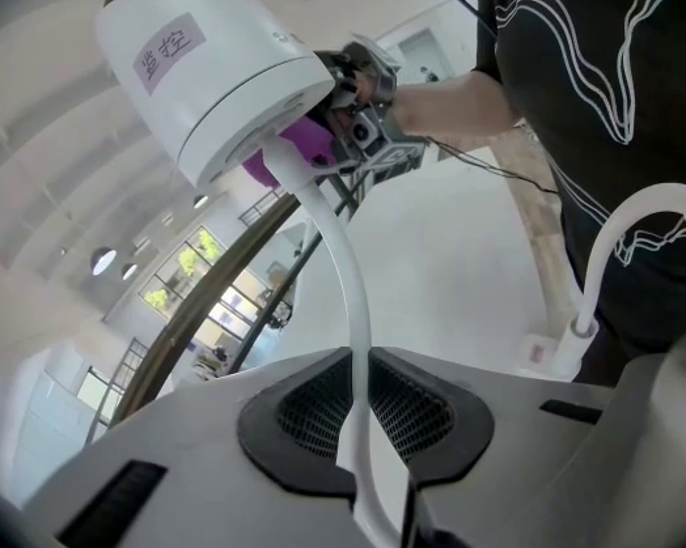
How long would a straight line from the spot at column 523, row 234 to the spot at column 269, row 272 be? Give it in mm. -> 9001 millimetres.
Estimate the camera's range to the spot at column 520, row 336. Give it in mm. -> 230 millimetres.
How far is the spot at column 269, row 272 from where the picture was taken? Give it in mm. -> 8544 millimetres.
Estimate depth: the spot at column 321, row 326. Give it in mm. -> 544 millimetres.
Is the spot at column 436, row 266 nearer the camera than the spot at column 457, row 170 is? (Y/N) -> Y.
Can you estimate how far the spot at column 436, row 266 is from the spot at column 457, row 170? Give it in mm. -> 457 millimetres.
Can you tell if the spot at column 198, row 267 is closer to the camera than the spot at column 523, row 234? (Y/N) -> N.
